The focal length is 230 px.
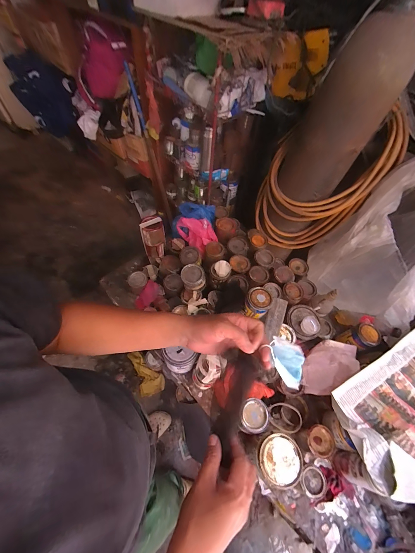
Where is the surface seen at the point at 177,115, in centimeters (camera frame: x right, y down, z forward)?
(-15.4, -83.7, 120.3)

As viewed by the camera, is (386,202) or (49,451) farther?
(386,202)

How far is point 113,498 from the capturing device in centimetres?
28.9

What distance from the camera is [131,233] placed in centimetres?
199.0

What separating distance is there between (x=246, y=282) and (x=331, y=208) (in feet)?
1.594

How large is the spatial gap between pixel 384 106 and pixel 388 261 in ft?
1.654

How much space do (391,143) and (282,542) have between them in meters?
1.750

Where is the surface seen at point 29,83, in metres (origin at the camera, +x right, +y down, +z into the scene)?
(-1.202, -1.305, 1.567)

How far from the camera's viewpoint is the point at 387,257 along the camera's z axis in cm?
85.7

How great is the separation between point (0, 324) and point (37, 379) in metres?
0.067

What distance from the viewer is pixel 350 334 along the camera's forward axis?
737mm

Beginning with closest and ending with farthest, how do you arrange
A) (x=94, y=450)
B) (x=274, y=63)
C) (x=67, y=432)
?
(x=67, y=432) → (x=94, y=450) → (x=274, y=63)

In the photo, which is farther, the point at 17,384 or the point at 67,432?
the point at 67,432

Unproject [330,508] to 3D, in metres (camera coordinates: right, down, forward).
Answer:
(0.316, 0.599, 0.594)

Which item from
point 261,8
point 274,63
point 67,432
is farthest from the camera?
point 274,63

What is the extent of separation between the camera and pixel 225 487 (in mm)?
285

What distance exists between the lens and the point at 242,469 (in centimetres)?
30.2

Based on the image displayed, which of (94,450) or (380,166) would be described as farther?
(380,166)

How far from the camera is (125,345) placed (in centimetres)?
39.8

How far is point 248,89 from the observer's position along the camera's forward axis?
988 millimetres

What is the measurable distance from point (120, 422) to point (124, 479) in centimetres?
6.9

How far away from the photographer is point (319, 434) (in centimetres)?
61.5

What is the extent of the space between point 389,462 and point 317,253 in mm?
765
